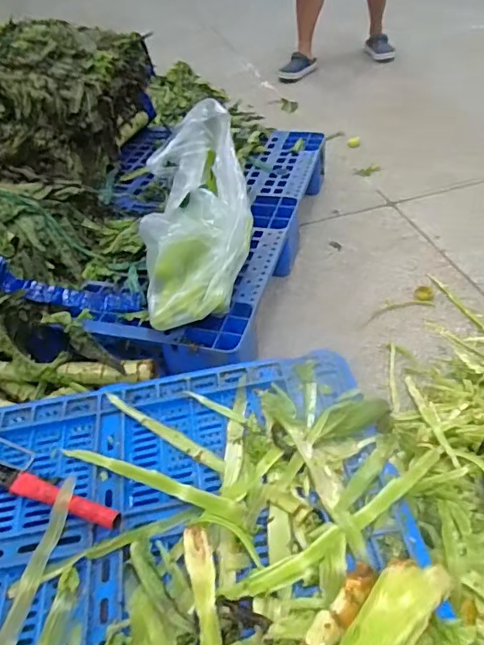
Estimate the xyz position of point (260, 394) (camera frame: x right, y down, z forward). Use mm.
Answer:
(23, 87, 609)

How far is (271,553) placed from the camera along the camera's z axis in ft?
1.549

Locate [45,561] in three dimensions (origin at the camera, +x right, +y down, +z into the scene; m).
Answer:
(-0.188, 0.228, 0.483)

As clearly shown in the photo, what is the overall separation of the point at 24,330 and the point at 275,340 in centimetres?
54.2

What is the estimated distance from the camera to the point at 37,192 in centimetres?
119.8

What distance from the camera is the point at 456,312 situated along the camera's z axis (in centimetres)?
117.0

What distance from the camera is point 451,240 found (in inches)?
54.33

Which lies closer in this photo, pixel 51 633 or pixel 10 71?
pixel 51 633

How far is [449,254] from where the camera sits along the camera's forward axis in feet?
4.386

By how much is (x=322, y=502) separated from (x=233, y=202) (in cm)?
72.7

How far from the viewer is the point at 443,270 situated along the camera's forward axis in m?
1.288

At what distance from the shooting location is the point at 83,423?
596mm

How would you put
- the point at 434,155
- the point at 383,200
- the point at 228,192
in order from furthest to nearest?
the point at 434,155
the point at 383,200
the point at 228,192

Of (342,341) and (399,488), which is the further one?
(342,341)

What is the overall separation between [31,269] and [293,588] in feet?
2.938

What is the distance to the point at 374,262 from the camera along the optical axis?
133.0 centimetres

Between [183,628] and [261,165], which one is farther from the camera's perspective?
[261,165]

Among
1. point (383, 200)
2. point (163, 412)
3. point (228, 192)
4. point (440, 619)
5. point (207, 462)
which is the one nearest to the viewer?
point (440, 619)

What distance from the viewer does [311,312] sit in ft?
4.000

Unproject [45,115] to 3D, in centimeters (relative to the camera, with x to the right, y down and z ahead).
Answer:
(-53.9, -56.7, 138.4)

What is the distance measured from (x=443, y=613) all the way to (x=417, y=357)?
2.339ft

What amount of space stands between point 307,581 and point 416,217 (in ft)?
4.086
